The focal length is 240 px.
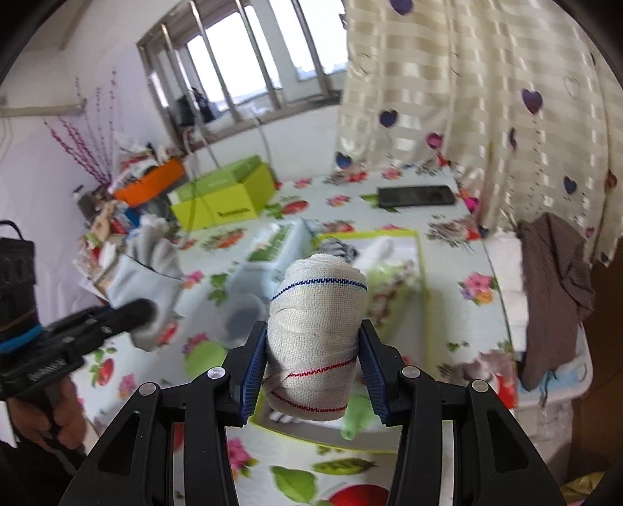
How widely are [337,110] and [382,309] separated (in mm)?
497

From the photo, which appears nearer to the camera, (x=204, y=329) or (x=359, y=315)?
(x=359, y=315)

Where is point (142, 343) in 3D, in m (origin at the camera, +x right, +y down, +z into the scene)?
(-0.130, 0.061, 0.144)

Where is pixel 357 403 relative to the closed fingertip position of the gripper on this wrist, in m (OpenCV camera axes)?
(0.038, 0.080, 0.046)

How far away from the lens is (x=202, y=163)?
721mm

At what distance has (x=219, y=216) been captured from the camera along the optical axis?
1.921 feet

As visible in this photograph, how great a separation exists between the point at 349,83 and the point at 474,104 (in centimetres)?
29.4

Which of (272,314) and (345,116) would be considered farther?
(345,116)

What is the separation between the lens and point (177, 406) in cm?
6.3

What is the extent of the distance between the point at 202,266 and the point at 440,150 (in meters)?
0.596

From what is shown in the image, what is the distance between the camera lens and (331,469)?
0.516 ft

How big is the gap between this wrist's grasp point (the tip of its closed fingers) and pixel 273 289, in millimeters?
159

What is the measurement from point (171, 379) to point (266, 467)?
0.633ft

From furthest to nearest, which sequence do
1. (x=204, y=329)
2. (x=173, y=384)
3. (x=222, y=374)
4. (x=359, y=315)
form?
1. (x=204, y=329)
2. (x=173, y=384)
3. (x=359, y=315)
4. (x=222, y=374)

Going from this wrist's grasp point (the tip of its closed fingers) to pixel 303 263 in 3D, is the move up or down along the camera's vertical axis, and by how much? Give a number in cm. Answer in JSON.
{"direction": "up", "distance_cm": 3.7}

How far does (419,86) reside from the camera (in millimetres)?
344

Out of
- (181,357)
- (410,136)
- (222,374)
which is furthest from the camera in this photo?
(410,136)

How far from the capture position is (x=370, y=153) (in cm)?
52.1

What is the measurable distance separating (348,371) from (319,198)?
49.5 centimetres

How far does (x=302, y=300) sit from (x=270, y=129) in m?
0.625

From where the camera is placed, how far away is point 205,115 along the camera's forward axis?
2.032ft

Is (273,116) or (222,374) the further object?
(273,116)

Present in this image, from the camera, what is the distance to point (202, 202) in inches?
22.03

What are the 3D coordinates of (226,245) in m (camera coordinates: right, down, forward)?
(-0.187, -0.043, 0.506)

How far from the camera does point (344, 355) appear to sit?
10.2 cm

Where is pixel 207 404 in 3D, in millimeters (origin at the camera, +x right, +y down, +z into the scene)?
(-33, 45, 62)

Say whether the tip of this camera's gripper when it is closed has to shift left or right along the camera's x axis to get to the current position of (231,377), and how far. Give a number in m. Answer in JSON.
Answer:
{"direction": "left", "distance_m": 0.030}
